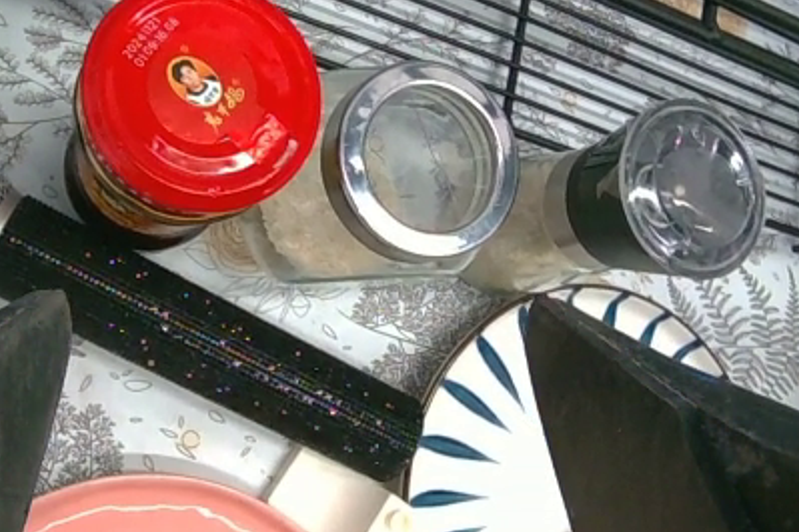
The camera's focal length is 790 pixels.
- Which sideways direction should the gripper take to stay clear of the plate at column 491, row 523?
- left
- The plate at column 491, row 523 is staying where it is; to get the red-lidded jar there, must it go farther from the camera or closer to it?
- farther
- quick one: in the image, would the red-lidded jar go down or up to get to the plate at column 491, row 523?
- down
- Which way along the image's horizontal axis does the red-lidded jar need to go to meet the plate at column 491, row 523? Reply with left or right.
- right
